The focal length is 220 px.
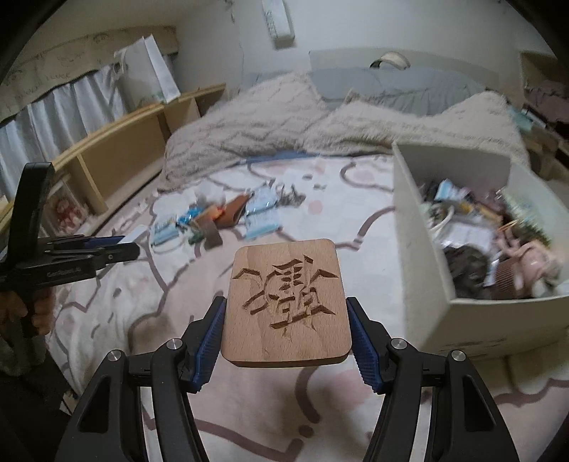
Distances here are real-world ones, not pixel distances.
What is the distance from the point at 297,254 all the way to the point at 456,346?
0.151 metres

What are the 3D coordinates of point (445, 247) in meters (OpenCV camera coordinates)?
(0.181, 0.004, 0.202)

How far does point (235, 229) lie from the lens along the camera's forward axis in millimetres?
398

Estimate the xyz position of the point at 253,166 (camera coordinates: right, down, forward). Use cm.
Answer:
(-9.3, -21.7, 58.1)

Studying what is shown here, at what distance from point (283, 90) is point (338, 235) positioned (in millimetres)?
690

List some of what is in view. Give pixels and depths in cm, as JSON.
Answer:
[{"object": "carved wooden block", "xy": [286, 302], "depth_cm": 10.6}, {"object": "white container", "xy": [420, 249], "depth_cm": 17.1}]

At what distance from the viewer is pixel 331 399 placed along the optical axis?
0.158 m

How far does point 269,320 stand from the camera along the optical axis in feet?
0.331

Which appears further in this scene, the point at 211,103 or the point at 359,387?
the point at 211,103

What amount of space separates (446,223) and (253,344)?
0.858 ft

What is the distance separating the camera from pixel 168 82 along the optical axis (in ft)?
2.204

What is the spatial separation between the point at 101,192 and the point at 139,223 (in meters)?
0.536

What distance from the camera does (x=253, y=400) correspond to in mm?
170

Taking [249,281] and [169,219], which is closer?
[249,281]

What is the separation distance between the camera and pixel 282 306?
10.5 centimetres

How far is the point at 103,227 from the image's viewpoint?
55.8cm

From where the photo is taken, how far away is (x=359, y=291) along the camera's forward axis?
24.4 cm

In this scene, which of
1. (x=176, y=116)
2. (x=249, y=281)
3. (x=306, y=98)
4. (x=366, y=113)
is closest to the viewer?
(x=249, y=281)
